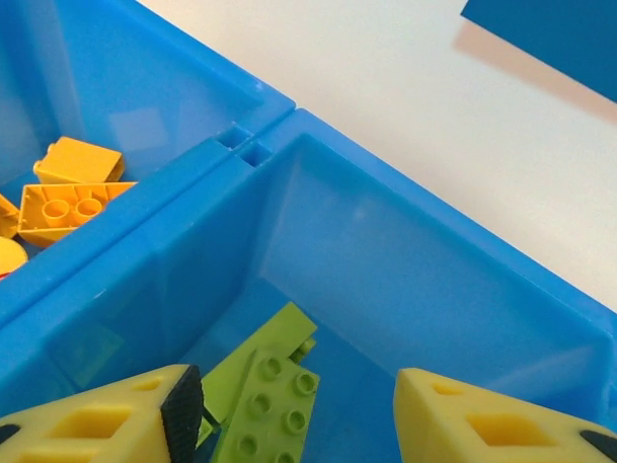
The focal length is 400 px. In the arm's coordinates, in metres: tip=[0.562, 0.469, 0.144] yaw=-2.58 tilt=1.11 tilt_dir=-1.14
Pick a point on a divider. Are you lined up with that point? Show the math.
Divider: at (171, 194)
Spot straight below the gripper: (247, 441)
Gap right in the picture: about -0.039 m
Gap up in the picture: about 0.058 m
Picture right, in the arm's axes = (cos(yaw), sin(yaw)) = (cos(-2.58), sin(-2.58)) = (-0.846, -0.533)
Picture up, in the arm's axes = (-sin(yaw), cos(yaw)) = (0.533, -0.846)
Move = gap right * picture right + gap up * picture up = -0.039 * (-0.846, -0.533) + 0.058 * (0.533, -0.846) = (0.064, -0.028) m
New position = tip + move = (0.562, 0.469) + (0.064, -0.028) = (0.626, 0.441) m
Distance to move = sqrt(0.064^2 + (-0.028)^2) = 0.070 m
Lined up (within 0.02 m)? 0.070 >= 0.02, so no
